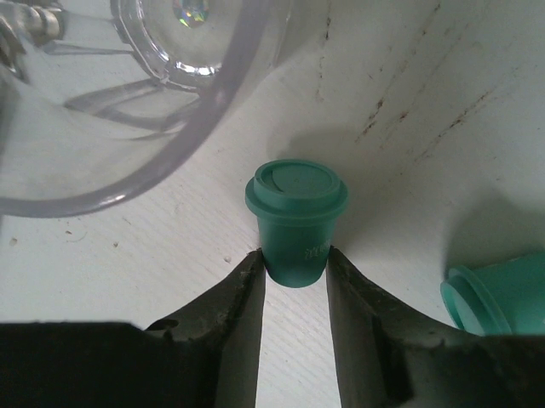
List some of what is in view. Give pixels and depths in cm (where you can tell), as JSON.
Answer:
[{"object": "teal capsule", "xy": [296, 217], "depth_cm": 10.5}, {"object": "clear glass jar", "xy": [128, 102]}]

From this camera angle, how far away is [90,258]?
0.545 feet

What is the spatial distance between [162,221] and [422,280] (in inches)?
4.54

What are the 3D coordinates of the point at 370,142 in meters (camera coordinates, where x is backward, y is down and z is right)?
(-0.120, -0.023, 0.035)

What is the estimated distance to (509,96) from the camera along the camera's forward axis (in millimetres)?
106

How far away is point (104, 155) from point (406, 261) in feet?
0.441

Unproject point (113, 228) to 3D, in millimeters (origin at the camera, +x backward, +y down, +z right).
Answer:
(-156, 11, -75)

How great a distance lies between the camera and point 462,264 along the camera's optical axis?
13.3 cm

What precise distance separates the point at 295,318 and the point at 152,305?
74 mm

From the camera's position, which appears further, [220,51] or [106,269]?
[106,269]

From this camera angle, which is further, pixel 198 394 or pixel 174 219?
pixel 174 219

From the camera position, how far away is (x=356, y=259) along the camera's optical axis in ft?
0.459

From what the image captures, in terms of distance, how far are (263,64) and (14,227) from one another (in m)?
0.151

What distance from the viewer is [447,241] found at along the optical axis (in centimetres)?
13.0

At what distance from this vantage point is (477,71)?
0.105 metres

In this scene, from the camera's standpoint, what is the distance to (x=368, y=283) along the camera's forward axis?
0.327 feet

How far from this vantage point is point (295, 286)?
0.131m

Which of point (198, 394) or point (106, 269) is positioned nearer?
point (198, 394)
